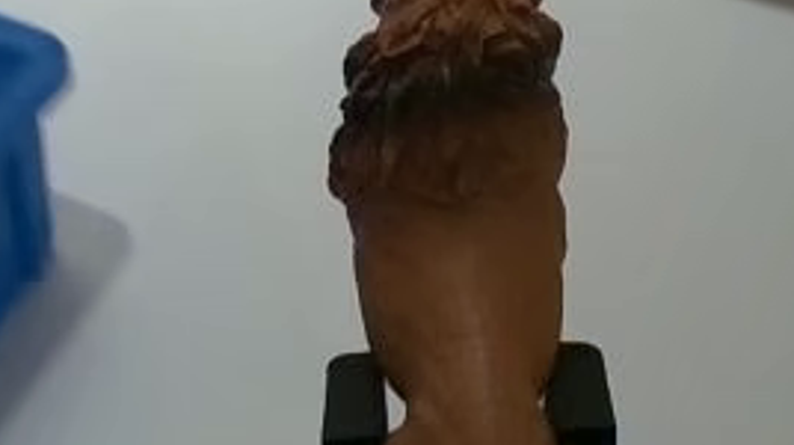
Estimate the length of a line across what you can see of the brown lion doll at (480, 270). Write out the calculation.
True size: about 3.0 cm
Edge pixels: (354, 267), (561, 272)
Apparent size = sqrt((561 - 354)^2 + (272 - 267)^2) = 207 px
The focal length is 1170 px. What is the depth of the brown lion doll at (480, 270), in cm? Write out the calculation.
Distance from the camera = focal length * true size / apparent size = 1170 * 3.0 / 207 = 17.0 cm
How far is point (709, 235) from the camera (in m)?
0.372
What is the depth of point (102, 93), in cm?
39.9
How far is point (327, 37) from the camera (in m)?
0.436
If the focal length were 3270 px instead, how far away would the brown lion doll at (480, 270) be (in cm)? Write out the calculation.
Distance from the camera = focal length * true size / apparent size = 3270 * 3.0 / 207 = 47.4 cm
